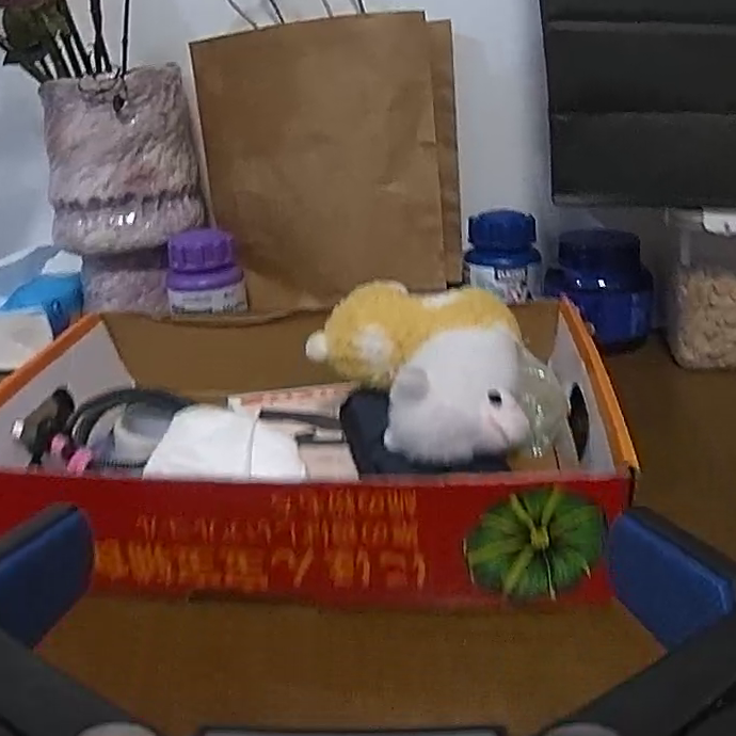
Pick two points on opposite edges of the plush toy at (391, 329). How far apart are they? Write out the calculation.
Physical size ~ 10.1 cm
Opposite edges: (310, 358), (493, 295)
Size in pixels = sqrt((493 - 310)**2 + (358 - 295)**2) = 194 px
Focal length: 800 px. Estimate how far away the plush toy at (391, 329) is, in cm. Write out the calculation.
Distance = focal length * physical size / size in pixels = 800 * 10.1 / 194 = 41.6 cm
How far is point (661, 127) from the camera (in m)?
0.495
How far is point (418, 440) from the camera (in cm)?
34.0
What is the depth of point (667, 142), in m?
0.496
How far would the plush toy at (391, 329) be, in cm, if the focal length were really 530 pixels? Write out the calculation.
Distance = focal length * physical size / size in pixels = 530 * 10.1 / 194 = 27.6 cm
